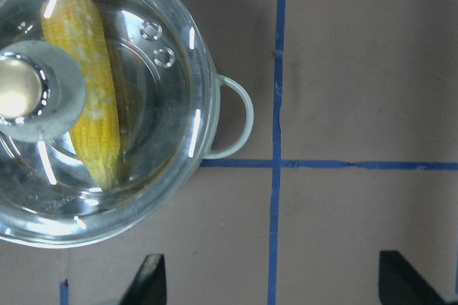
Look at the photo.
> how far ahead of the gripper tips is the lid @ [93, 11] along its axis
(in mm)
174mm.
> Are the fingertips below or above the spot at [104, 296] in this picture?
Above.
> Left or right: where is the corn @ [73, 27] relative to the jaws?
Left.
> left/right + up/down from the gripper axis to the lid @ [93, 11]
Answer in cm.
15.0cm to the left, then 15.4cm up.
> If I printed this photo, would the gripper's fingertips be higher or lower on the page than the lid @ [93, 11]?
Lower.
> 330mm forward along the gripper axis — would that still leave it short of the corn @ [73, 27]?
No.
